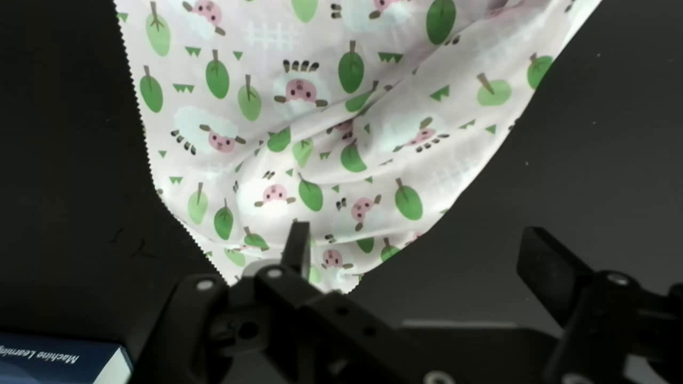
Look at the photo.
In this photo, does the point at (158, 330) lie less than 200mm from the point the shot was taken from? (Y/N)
Y.
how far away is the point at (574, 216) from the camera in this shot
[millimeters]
The camera is 218mm from the point at (574, 216).
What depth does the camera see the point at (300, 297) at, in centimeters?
It's about 10.2cm away.
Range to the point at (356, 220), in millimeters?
It's 218mm away.
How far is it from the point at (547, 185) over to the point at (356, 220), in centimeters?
It comes to 10.5cm.
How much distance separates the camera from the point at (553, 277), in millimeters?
Around 135mm.
